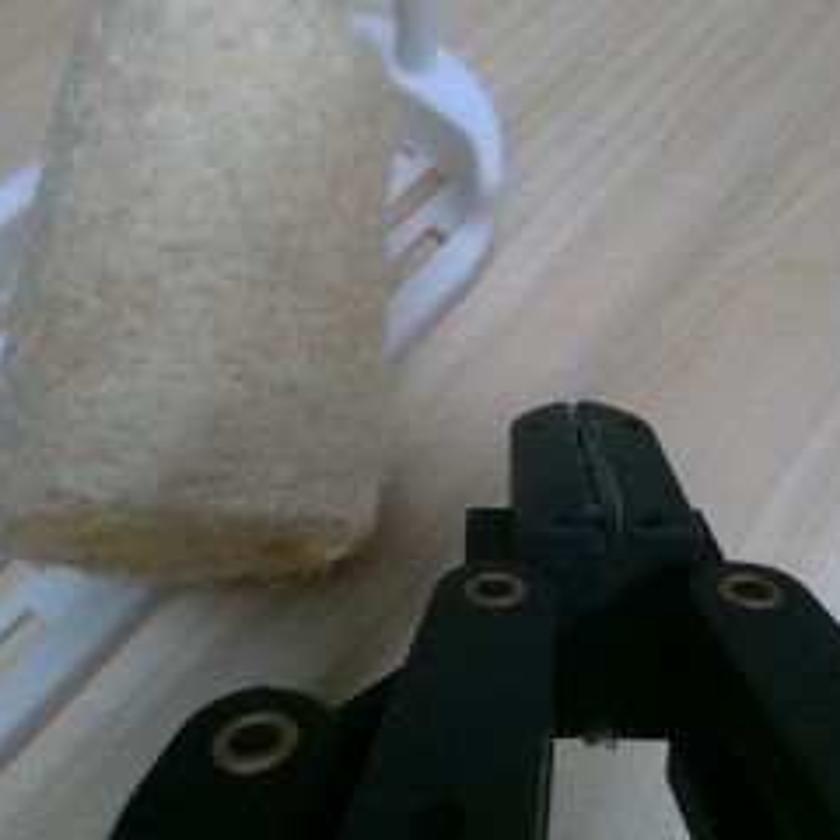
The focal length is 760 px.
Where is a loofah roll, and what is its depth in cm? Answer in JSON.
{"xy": [180, 463], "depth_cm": 8.8}
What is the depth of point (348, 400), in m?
0.101
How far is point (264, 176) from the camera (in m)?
0.095
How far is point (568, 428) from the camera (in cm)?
9.7
